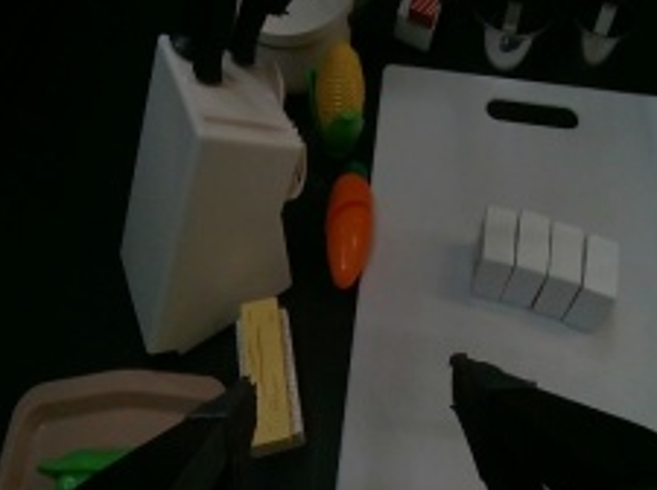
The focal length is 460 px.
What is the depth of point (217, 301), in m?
0.305
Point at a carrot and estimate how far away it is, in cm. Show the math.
Location: (354, 220)
Edges: (325, 230), (372, 230)
Apparent size = 372 - 325 = 47 px
Physical size ≈ 3.4 cm
Depth = focal length × physical size / apparent size = 460 × 3.4 / 47 = 33.3 cm
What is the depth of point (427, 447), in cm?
29.4
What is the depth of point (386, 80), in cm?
41.8
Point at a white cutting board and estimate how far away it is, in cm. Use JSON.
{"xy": [486, 342], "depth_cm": 32.0}
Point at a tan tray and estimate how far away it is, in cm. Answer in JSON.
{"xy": [100, 415], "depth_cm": 30.1}
